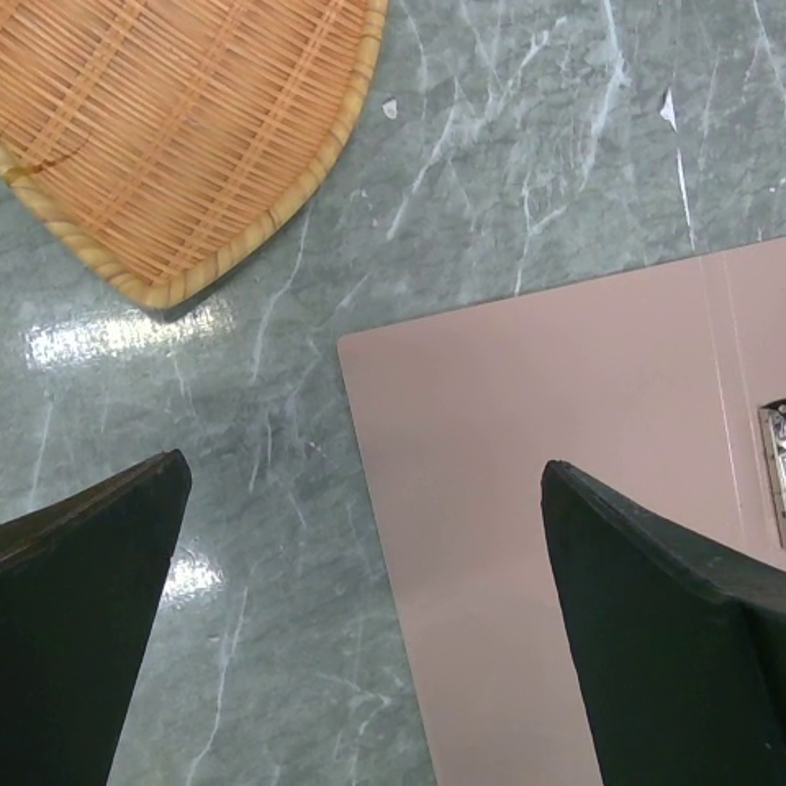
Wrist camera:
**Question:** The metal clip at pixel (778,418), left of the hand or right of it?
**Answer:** right

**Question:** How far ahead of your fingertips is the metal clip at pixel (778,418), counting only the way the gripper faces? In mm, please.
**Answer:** 177 millimetres

